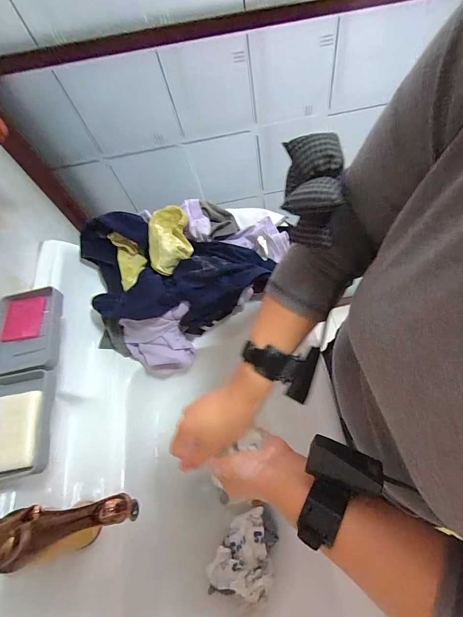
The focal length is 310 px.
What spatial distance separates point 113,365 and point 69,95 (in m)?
0.494

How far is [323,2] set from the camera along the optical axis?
1.626 ft

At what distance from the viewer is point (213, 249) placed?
632 millimetres

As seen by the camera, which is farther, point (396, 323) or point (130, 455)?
point (130, 455)

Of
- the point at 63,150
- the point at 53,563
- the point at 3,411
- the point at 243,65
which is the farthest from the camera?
the point at 63,150

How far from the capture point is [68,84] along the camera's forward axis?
577 mm

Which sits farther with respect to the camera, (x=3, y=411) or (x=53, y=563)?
(x=53, y=563)

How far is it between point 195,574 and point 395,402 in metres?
0.514

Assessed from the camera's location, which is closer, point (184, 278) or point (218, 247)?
point (184, 278)

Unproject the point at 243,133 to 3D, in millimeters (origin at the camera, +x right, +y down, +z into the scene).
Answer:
(34, -380, 685)

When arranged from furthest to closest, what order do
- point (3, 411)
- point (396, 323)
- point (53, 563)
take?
1. point (53, 563)
2. point (3, 411)
3. point (396, 323)

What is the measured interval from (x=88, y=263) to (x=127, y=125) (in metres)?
0.293

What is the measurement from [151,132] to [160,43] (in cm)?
16.1

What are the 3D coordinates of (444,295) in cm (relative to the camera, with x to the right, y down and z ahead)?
(13.3, -0.8, 17.6)

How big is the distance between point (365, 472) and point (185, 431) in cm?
19.8

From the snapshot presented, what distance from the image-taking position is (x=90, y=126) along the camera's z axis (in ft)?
2.108

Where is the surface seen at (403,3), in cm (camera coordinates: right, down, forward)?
(29.3, -51.1, 49.8)

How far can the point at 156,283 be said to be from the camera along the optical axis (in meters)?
0.557

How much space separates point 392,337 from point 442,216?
8.5 cm

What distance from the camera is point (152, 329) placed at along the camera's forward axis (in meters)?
0.576

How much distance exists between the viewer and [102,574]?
485 mm

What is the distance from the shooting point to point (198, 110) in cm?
64.5

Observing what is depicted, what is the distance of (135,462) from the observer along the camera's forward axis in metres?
0.575
